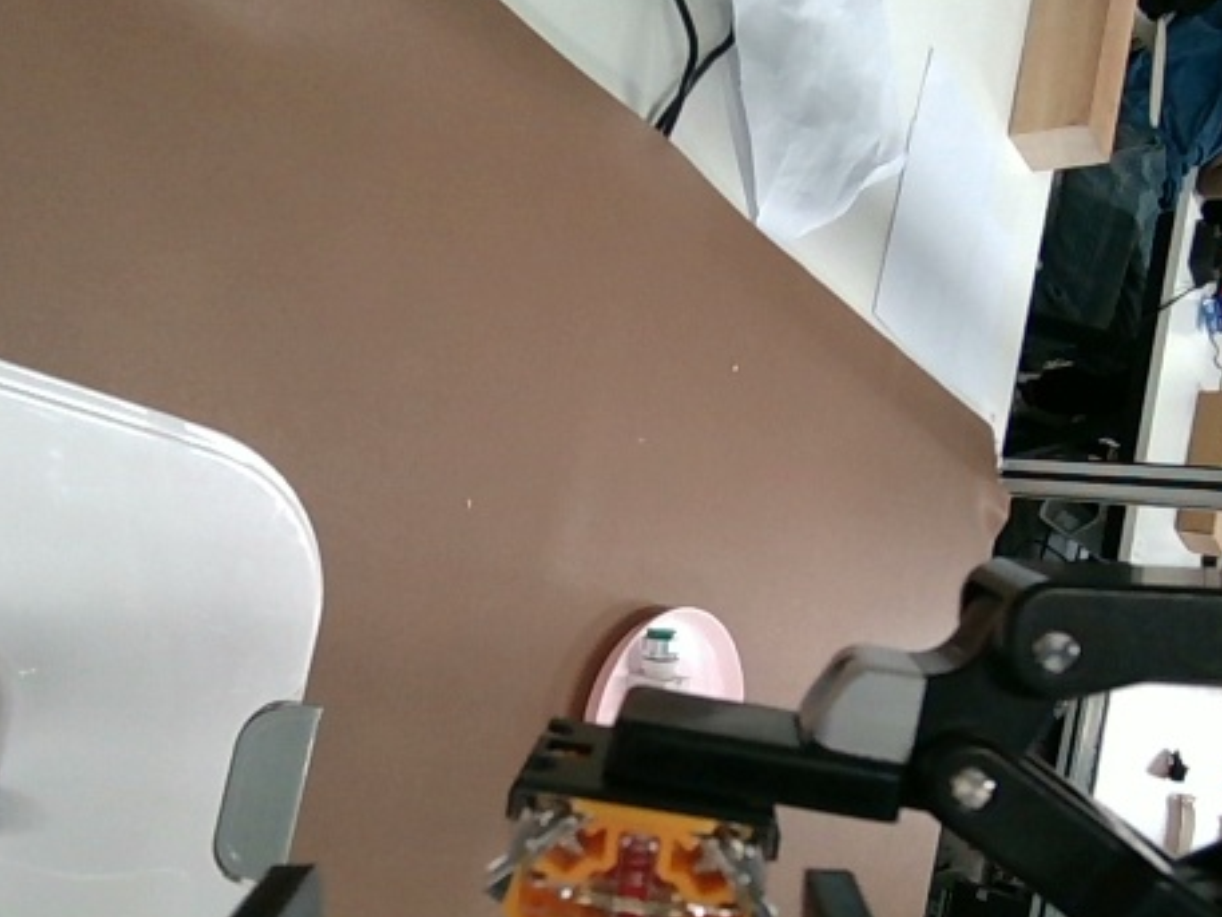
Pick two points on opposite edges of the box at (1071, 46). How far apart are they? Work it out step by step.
True span: about 12.4 cm
Opposite edges: (1024, 38), (1127, 56)
Apparent span = sqrt((1127 - 1024)^2 + (56 - 38)^2) = 105 px
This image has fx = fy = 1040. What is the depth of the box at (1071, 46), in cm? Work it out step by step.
Distance = focal length * true span / apparent span = 1040 * 12.4 / 105 = 122.8 cm
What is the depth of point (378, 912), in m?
0.605
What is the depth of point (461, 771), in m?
0.642
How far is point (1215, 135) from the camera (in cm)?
217.5
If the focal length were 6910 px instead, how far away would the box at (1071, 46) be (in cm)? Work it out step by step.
Distance = focal length * true span / apparent span = 6910 * 12.4 / 105 = 816.0 cm
